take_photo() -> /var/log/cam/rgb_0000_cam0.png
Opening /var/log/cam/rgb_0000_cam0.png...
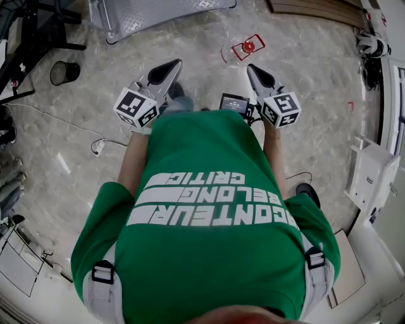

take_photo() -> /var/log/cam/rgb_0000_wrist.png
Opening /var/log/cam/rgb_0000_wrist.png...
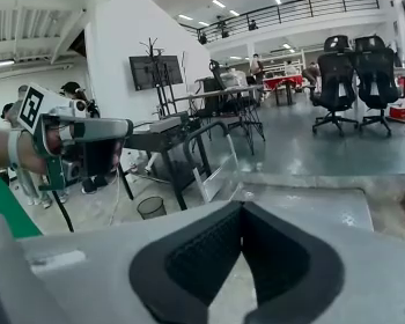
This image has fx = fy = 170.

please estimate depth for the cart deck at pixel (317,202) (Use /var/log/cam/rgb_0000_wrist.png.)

1.14m.

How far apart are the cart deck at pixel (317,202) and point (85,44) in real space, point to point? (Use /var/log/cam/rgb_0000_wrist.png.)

3.86m.

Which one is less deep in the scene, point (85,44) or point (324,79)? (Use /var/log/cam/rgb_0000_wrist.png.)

Point (324,79).

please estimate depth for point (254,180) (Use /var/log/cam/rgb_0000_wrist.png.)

1.62m.

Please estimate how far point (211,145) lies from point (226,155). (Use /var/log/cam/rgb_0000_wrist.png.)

0.49m.

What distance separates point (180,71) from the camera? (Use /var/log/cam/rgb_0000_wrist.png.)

3.84m.

